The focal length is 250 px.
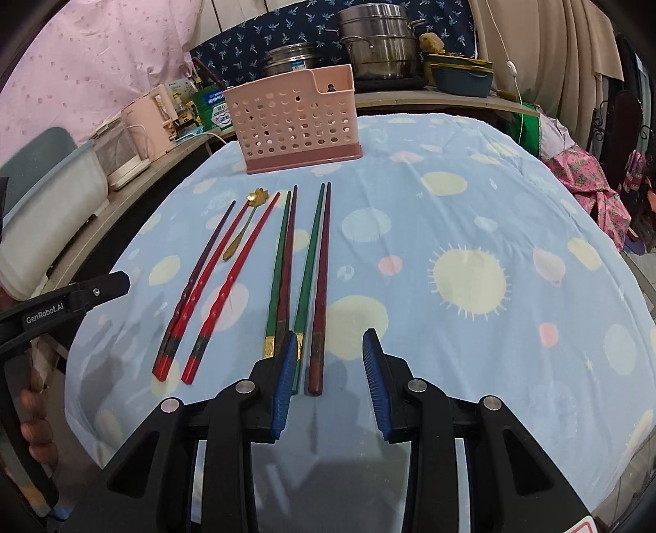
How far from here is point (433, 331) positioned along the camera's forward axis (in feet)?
0.488

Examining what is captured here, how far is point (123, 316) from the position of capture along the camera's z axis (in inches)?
8.35

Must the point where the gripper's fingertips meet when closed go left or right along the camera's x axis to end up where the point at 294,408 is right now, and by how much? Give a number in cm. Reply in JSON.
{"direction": "left", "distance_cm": 2.2}

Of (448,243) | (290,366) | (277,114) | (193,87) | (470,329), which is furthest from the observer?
(193,87)

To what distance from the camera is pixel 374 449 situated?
0.109 metres

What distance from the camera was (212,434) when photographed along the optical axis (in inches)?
2.12

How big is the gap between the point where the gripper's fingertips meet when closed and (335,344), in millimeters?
29

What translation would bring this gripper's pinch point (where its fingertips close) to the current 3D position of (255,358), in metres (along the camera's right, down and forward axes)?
(-0.051, 0.019, 0.029)

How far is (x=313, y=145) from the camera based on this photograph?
331 millimetres

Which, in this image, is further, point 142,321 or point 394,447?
point 142,321

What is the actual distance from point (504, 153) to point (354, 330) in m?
0.383

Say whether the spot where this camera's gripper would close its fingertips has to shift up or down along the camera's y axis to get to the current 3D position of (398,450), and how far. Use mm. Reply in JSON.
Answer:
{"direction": "down", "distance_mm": 55}

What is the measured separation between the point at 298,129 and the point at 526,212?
1.007 feet

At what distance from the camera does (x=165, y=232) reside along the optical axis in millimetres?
310

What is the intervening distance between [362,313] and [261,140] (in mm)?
302

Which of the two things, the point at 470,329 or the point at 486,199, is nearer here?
the point at 470,329

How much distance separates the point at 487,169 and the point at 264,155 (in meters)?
0.320

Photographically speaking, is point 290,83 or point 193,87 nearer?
point 290,83

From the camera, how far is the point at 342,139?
0.326 m

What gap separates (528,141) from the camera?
60.4 cm

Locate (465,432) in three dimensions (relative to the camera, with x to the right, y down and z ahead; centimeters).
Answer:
(4.4, 5.0, 6.1)

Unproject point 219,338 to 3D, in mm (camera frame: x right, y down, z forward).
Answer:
(-83, 47, 176)

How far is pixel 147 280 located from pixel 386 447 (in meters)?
0.291

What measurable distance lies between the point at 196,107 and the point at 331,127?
68.9 cm

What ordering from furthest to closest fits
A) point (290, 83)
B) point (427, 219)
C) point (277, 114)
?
point (277, 114)
point (290, 83)
point (427, 219)

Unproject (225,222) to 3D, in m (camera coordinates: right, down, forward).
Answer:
(-0.125, -0.064, 0.285)

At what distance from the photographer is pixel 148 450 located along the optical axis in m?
0.046
